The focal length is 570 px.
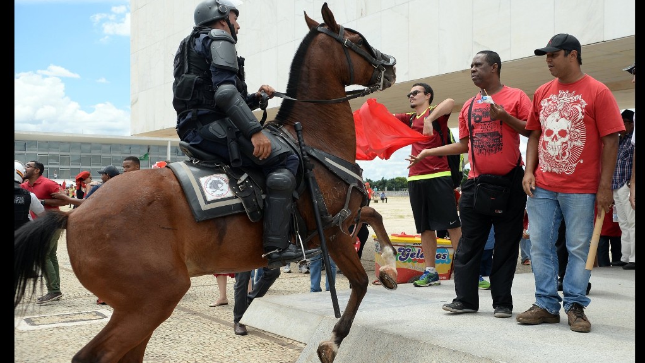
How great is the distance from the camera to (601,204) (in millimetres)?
4266

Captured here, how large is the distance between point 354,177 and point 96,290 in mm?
1976

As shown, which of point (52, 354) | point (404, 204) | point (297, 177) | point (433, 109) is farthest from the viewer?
point (404, 204)

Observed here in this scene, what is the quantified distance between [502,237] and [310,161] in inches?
79.9

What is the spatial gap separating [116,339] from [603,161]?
3.65 metres

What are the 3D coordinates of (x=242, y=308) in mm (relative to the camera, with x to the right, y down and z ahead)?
(-935, 1485, 6629)

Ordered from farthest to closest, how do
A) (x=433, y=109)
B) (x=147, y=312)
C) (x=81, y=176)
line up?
(x=81, y=176) → (x=433, y=109) → (x=147, y=312)

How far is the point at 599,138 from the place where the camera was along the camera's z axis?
435 cm

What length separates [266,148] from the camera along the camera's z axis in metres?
3.80

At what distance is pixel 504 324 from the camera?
475 centimetres

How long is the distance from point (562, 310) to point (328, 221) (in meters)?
2.73

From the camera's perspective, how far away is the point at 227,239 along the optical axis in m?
3.84

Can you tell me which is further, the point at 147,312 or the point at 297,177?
the point at 297,177

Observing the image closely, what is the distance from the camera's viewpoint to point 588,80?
14.4ft

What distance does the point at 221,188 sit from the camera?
3815mm

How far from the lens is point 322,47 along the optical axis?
14.7ft

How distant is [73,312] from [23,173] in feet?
9.00

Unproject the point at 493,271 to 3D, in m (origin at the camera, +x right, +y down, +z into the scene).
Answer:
(1.56, 0.83, 5.18)

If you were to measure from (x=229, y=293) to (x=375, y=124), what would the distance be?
420cm

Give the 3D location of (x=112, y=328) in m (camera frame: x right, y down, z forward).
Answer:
(-1.25, 0.87, 3.36)

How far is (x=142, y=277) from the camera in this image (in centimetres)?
341

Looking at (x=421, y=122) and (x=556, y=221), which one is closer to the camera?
(x=556, y=221)
